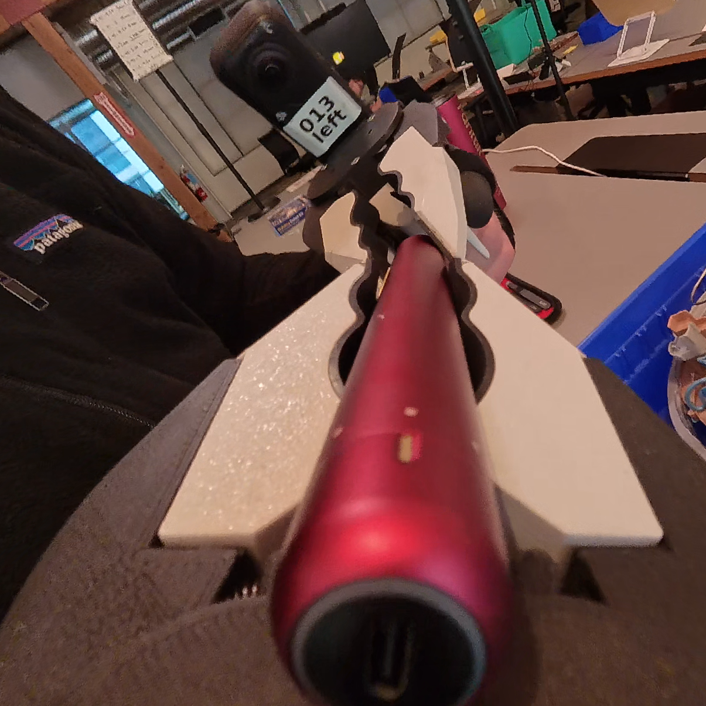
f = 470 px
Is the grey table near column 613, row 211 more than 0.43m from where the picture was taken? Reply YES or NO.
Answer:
YES
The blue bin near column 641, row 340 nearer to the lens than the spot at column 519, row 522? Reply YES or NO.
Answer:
NO
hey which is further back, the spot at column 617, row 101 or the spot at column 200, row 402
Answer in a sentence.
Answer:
I'd go with the spot at column 617, row 101.
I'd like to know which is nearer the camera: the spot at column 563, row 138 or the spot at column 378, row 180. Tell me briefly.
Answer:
The spot at column 378, row 180, I think.
